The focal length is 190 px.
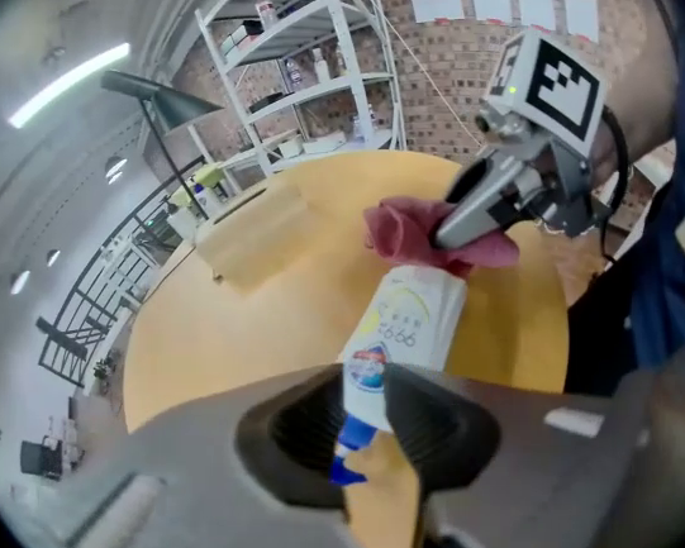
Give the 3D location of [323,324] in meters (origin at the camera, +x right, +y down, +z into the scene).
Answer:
(-0.024, 0.063, 0.232)

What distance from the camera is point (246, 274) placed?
13.45 inches

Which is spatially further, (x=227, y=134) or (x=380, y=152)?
(x=227, y=134)

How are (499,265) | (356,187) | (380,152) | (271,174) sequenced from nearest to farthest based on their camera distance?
(499,265)
(356,187)
(380,152)
(271,174)

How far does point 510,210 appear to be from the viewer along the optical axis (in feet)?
0.341

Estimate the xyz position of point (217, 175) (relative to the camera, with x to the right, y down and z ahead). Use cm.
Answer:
(-147.0, -113.3, 186.3)

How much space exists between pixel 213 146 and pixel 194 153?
1.530 ft

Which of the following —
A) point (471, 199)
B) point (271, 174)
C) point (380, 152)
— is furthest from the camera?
point (271, 174)

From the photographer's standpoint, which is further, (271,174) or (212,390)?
(271,174)

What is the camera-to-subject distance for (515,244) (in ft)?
0.446

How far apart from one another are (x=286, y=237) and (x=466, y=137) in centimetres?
144.1

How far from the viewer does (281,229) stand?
0.377 meters

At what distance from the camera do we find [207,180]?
70.81 inches

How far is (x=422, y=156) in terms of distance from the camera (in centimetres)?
46.7

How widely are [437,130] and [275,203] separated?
4.568 feet

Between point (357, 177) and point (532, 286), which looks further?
point (357, 177)

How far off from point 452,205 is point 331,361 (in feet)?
0.656

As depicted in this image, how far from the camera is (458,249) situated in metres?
0.152

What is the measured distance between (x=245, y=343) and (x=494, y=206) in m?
0.318

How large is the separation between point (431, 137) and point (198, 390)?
171.2cm

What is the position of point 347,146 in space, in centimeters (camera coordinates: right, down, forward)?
(2.2, -82.8, 109.0)

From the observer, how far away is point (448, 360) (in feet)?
0.537

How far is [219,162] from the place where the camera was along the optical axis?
187.0 centimetres
